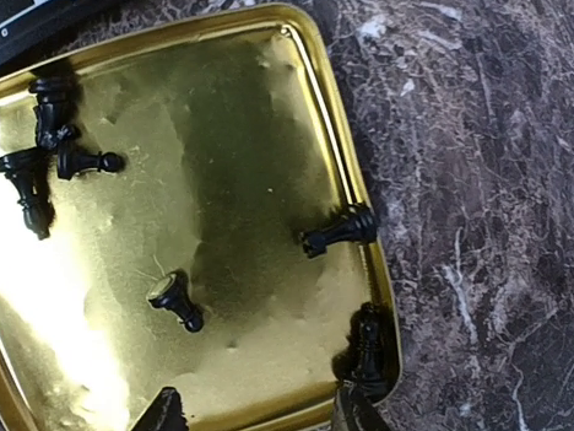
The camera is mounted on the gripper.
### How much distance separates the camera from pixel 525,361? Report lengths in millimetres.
204

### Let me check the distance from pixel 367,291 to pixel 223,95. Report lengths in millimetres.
102

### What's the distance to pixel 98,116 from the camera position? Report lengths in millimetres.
151

